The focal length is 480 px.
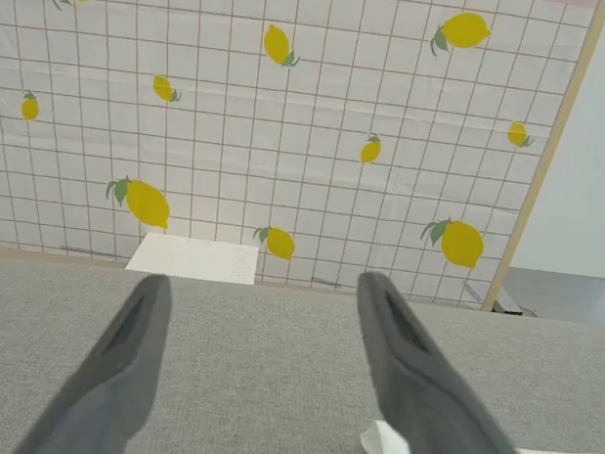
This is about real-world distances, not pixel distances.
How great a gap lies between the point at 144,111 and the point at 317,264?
0.43m

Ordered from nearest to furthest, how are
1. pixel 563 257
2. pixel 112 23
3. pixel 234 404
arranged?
pixel 234 404 → pixel 112 23 → pixel 563 257

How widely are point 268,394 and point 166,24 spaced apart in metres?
0.67

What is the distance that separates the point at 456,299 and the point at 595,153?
417mm

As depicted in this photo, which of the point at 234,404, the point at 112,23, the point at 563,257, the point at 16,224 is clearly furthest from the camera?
the point at 563,257

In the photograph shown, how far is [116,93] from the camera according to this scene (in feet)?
2.62

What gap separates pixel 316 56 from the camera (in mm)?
789

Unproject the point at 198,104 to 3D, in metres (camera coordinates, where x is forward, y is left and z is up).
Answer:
(0.812, 0.177, 0.208)

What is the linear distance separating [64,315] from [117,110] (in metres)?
0.57

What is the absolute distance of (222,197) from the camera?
34.90 inches

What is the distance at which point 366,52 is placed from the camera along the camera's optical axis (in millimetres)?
791

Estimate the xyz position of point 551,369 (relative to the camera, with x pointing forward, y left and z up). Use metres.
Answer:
(0.351, -0.173, -0.100)

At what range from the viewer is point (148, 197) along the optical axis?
88.2 centimetres

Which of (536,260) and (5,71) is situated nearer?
(5,71)

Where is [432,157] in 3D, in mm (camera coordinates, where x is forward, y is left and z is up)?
(864, -217, 119)

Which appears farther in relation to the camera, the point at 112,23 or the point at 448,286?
the point at 448,286

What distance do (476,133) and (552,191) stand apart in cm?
34.3

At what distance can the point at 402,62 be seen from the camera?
798 millimetres

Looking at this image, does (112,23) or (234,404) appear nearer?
(234,404)

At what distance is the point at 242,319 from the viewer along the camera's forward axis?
35.0 cm

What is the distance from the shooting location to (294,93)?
81.2 centimetres

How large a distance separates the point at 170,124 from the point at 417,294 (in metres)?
0.57

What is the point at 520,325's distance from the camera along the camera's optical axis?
40.6 cm
